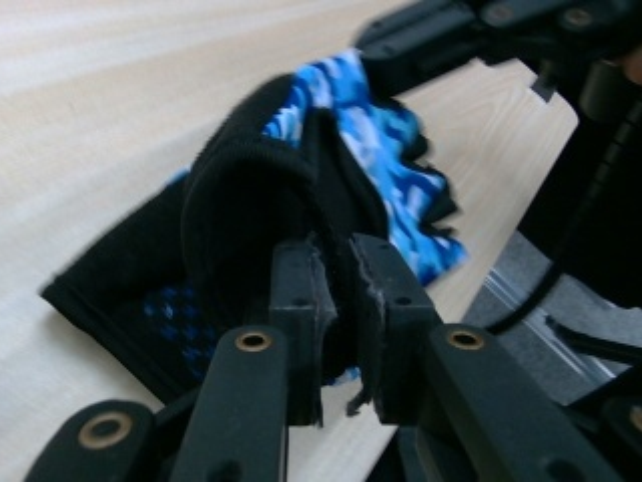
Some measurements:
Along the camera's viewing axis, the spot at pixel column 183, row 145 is 7 inches out.
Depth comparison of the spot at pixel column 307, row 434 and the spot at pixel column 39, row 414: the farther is the spot at pixel column 307, row 434.
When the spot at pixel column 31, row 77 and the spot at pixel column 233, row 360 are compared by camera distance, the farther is the spot at pixel column 31, row 77.
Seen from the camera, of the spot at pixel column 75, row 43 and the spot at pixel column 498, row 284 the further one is the spot at pixel column 498, row 284.
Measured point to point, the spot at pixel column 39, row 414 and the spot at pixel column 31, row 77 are 5 inches apart.
